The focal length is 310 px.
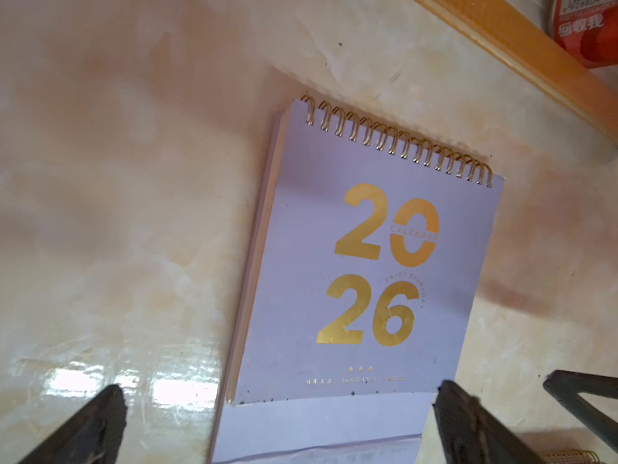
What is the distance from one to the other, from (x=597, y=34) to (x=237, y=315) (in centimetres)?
24.7

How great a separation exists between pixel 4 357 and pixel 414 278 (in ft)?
0.65

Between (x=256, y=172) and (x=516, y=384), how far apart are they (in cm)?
28.3

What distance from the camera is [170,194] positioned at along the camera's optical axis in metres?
0.13

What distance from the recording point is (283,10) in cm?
13.6

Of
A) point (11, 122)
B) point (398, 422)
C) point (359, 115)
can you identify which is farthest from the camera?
point (398, 422)

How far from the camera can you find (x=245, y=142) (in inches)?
5.45

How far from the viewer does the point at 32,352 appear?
0.12 meters

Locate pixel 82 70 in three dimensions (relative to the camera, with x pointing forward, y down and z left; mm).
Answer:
(105, -57, 86)

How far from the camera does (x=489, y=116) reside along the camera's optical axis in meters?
0.21

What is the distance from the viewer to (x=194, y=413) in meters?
0.15

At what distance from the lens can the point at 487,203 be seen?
0.20 meters

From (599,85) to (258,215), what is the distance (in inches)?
8.94

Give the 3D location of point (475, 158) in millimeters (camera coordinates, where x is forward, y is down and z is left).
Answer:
(210, -45, -106)

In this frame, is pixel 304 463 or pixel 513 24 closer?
pixel 513 24

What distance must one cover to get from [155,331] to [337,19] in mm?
164

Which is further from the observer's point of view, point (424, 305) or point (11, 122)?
point (424, 305)

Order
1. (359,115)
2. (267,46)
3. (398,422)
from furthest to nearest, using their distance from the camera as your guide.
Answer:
1. (398,422)
2. (359,115)
3. (267,46)

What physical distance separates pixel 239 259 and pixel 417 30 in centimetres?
15.0

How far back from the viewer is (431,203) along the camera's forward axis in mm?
180

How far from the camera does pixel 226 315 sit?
15.0 centimetres

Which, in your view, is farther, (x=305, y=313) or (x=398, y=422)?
(x=398, y=422)

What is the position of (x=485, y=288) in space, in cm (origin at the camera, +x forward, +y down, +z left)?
(23.9, 3.8, -12.6)
